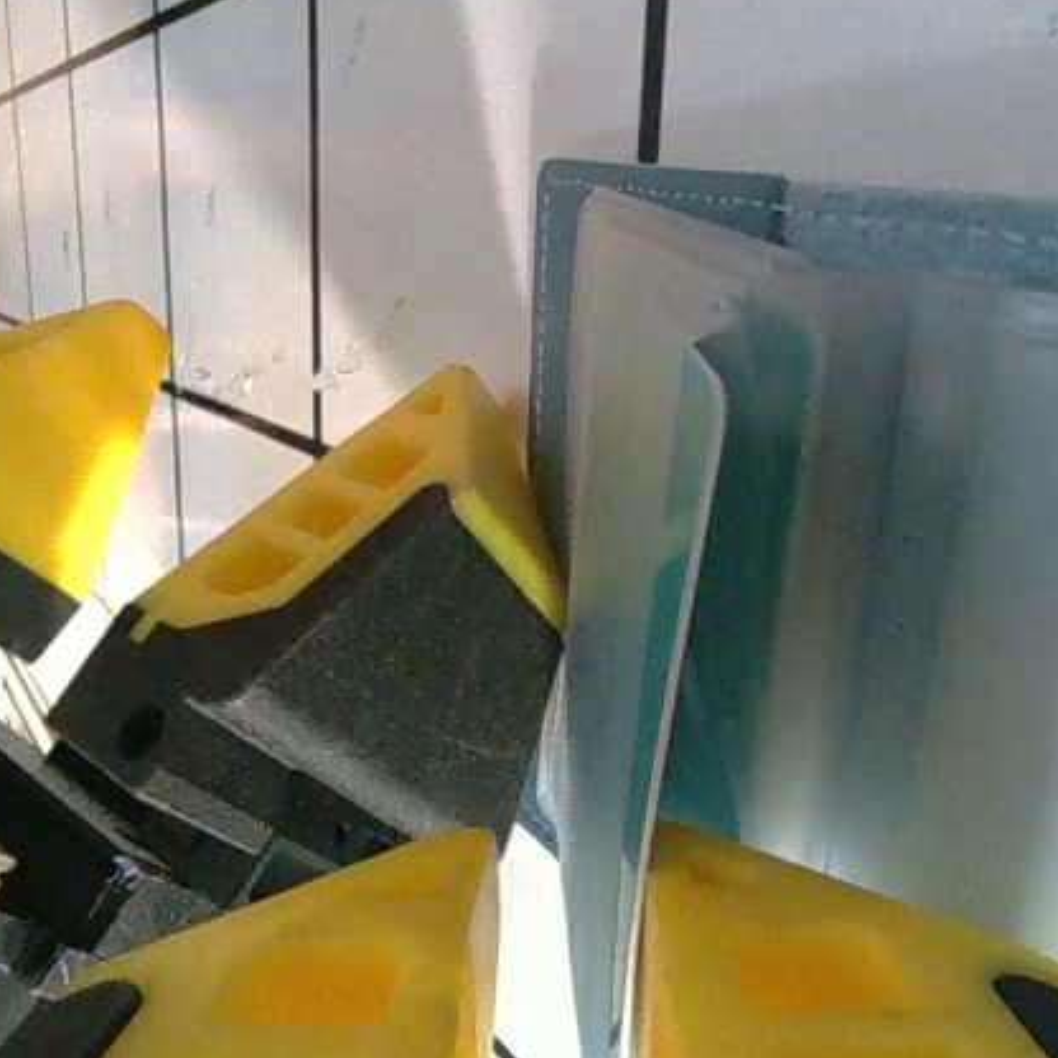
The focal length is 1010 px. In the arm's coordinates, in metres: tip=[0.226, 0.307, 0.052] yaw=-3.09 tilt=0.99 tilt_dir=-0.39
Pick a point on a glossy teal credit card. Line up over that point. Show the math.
Glossy teal credit card: pixel (670, 576)
Going straight down, the gripper lands at: (764, 804)
Gap right in the picture ≈ 0.007 m (measured parallel to the ground, though from here the point appears left of the landing spot)
Gap up in the picture ≈ 0.029 m
Picture right, in the arm's axes = (cos(yaw), sin(yaw)) = (cos(-3.09), sin(-3.09)) = (-0.999, -0.052)
Picture up, in the arm's axes = (-sin(yaw), cos(yaw)) = (0.052, -0.999)
Move = gap right × picture right + gap up × picture up = 0.007 × (-0.999, -0.052) + 0.029 × (0.052, -0.999) = (-0.005, -0.029) m
New position = tip + move = (0.226, 0.307) + (-0.005, -0.029) = (0.221, 0.278) m
Distance to move = √((-0.005)² + (-0.029)²) = 0.029 m
Already lined up (within 0.02 m)? 0.029 ≥ 0.02, so no
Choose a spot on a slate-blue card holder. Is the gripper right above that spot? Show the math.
Slate-blue card holder: pixel (662, 214)
Going straight down, the gripper lands at: (764, 804)
Gap right in the picture ≈ -0.019 m
Gap up in the picture ≈ 0.066 m
Picture right, in the arm's axes = (cos(yaw), sin(yaw)) = (cos(-3.09), sin(-3.09)) = (-0.999, -0.052)
Picture up, in the arm's axes = (-sin(yaw), cos(yaw)) = (0.052, -0.999)
Move = gap right × picture right + gap up × picture up = -0.019 × (-0.999, -0.052) + 0.066 × (0.052, -0.999) = (0.022, -0.065) m
New position = tip + move = (0.226, 0.307) + (0.022, -0.065) = (0.248, 0.242) m
Distance to move = √(0.022² + (-0.065)²) = 0.069 m
Lined up (within 0.02 m)? 0.069 ≥ 0.02, so no
